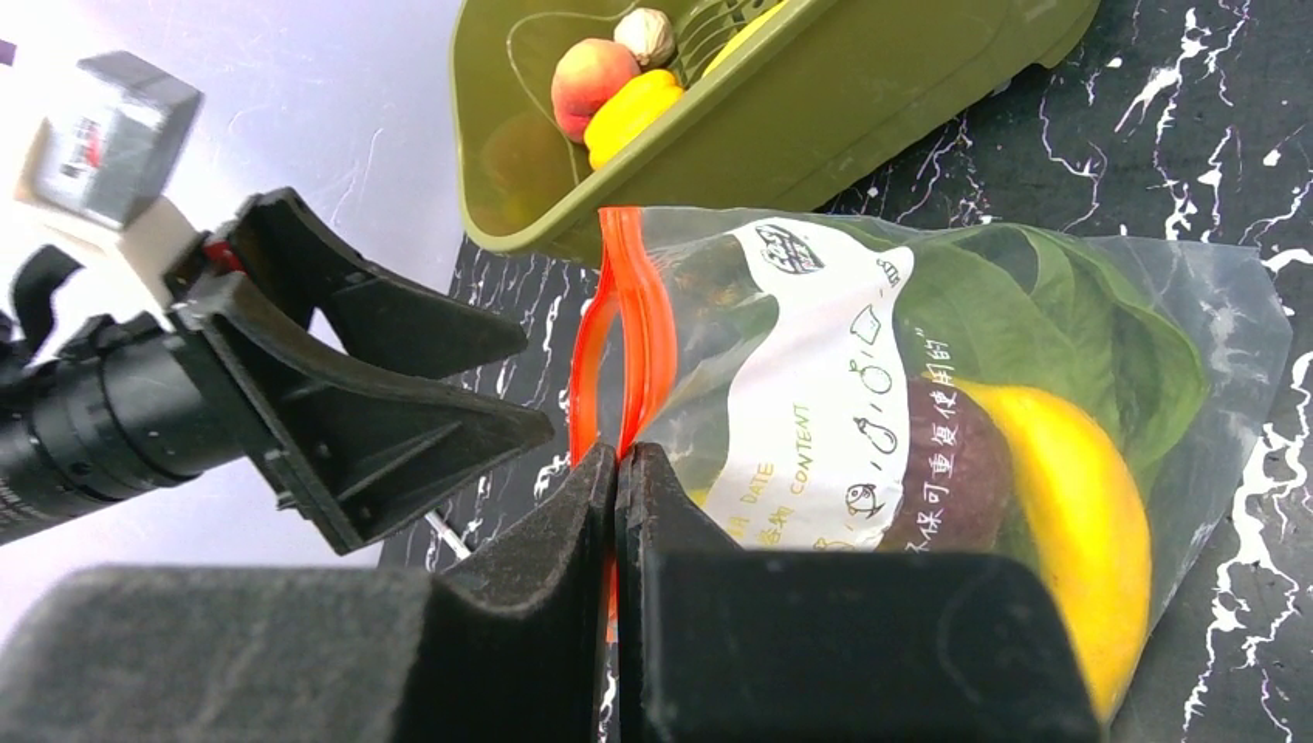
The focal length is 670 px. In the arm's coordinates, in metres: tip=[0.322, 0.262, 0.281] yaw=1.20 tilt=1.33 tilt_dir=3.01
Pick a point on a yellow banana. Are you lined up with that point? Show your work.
Yellow banana: at (1083, 506)
Spot straight below the gripper: (999, 546)
Error right in the image ≈ 0.059 m
Error up in the image ≈ -0.001 m
Image right, in the arm's axes = (cos(yaw), sin(yaw)) = (cos(1.20), sin(1.20)) = (0.362, 0.932)
Image up, in the arm's axes = (-sin(yaw), cos(yaw)) = (-0.932, 0.362)
Move = error right × image right + error up × image up = 0.059 × (0.362, 0.932) + (-0.001) × (-0.932, 0.362) = (0.022, 0.055) m
Goal = tip + move = (0.322, 0.262) + (0.022, 0.055) = (0.344, 0.317) m
Length of the move = √(0.022² + 0.055²) = 0.059 m
Lined up (within 0.02 m)? 0.059 ≥ 0.02, so no
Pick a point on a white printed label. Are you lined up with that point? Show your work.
White printed label: at (804, 491)
Spot straight below the gripper: (999, 546)
Error right in the image ≈ 0.018 m, after correcting for the viewing angle (in raw pixels, the point is left of the landing spot)
Error up in the image ≈ -0.004 m
Image right, in the arm's axes = (cos(yaw), sin(yaw)) = (cos(1.20), sin(1.20)) = (0.362, 0.932)
Image up, in the arm's axes = (-sin(yaw), cos(yaw)) = (-0.932, 0.362)
Move = error right × image right + error up × image up = 0.018 × (0.362, 0.932) + (-0.004) × (-0.932, 0.362) = (0.010, 0.015) m
Goal = tip + move = (0.322, 0.262) + (0.010, 0.015) = (0.332, 0.277) m
Length of the move = √(0.010² + 0.015²) = 0.018 m
Lined up (within 0.02 m)? 0.018 < 0.02, so yes
